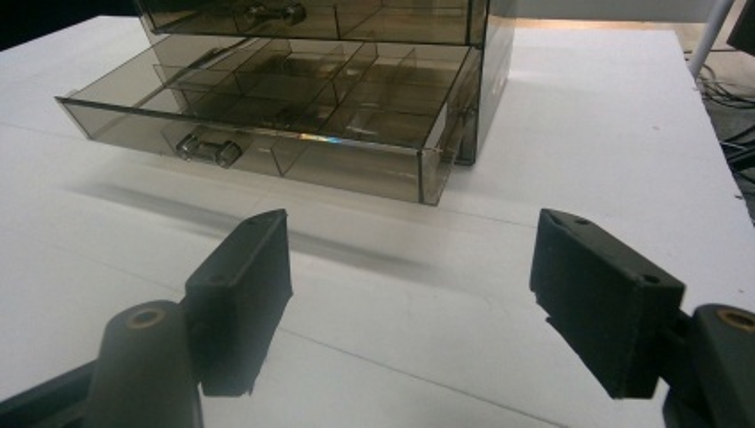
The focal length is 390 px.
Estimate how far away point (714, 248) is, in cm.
17.5
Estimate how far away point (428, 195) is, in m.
0.166
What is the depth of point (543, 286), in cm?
9.5
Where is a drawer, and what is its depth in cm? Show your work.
Position in the image: (337, 113)
Edges: (59, 102), (475, 127)
Span in the image = √((475 − 59)² + (127 − 102)²) = 417 px
True span ≈ 24.0 cm
Distance from the camera = focal length × true span / span in the image = 390 × 24.0 / 417 = 22.4 cm
